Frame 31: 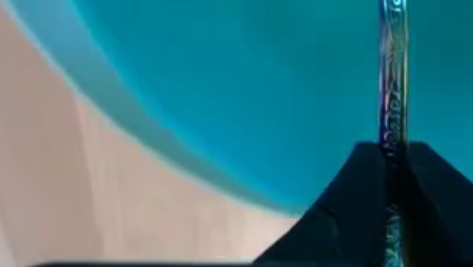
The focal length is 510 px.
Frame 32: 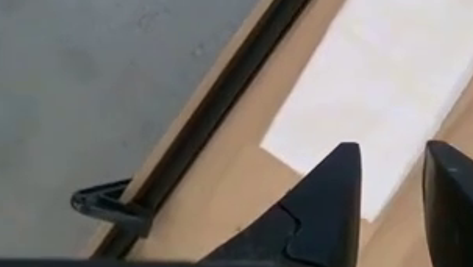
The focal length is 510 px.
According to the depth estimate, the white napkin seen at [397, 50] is 387 millimeters from the camera.
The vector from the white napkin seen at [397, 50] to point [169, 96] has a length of 1062 millimeters.
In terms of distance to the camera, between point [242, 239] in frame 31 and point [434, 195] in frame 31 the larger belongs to point [242, 239] in frame 31.
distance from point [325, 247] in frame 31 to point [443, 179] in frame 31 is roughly 30 millimeters
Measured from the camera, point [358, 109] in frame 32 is 401 millimeters away.
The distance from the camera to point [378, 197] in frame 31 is 76 millimeters.
